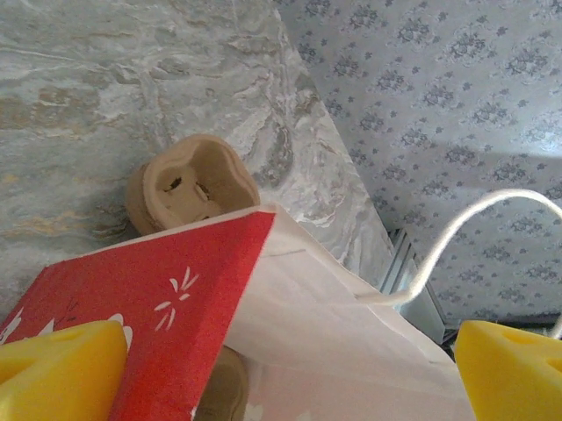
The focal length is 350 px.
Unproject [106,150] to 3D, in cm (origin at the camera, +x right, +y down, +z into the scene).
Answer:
(-17.0, -5.8, 32.6)

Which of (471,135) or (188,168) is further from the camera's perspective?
(471,135)

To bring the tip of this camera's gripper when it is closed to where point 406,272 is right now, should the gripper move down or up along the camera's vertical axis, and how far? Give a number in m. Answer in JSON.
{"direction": "down", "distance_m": 0.099}

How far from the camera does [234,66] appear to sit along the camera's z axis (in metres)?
0.471

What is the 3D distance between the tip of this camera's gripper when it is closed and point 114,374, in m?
0.047

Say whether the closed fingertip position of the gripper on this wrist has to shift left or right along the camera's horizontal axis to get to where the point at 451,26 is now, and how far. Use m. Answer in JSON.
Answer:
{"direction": "right", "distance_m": 0.256}

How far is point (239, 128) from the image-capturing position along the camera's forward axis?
458 millimetres

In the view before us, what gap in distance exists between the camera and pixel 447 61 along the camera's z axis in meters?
0.557

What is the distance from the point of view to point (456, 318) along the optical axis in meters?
0.846

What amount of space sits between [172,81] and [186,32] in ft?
0.248

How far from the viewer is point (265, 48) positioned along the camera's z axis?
20.71 inches

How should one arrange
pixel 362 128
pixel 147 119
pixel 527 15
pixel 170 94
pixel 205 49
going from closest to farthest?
pixel 147 119
pixel 170 94
pixel 205 49
pixel 527 15
pixel 362 128

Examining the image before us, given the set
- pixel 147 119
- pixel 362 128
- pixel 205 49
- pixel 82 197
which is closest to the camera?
pixel 82 197

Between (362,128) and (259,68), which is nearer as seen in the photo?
(259,68)

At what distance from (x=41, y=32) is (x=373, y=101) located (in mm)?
523

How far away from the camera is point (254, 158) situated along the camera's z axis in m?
0.468

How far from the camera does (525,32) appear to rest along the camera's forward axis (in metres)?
0.489

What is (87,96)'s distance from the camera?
1.053ft

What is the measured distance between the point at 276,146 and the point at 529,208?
0.476 m

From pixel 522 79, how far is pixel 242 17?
1.422ft

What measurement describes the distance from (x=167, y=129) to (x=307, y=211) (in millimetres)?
244

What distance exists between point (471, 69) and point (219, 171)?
461mm

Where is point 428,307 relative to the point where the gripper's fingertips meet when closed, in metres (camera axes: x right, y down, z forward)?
(0.335, 0.191, 0.709)

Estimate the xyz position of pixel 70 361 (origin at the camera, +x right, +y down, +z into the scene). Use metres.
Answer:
(-0.046, 0.032, 0.072)

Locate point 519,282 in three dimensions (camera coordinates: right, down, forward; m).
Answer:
(0.485, 0.149, 0.706)

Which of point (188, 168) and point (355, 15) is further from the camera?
point (355, 15)

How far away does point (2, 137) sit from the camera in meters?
0.268
